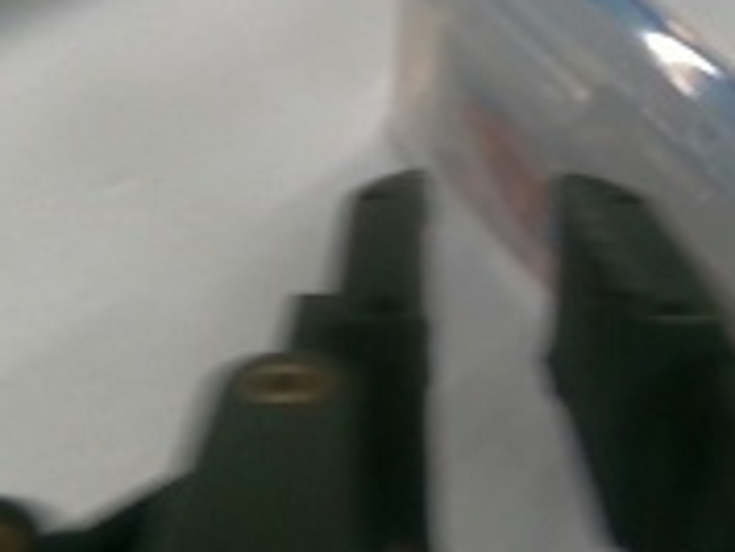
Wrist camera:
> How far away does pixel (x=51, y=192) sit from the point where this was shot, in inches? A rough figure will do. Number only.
6
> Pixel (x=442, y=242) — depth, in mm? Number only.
156
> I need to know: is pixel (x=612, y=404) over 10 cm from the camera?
no
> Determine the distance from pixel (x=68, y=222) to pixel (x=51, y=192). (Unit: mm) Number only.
7
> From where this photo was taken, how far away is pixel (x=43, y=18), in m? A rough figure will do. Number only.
0.17
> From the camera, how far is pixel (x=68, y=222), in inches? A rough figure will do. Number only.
6
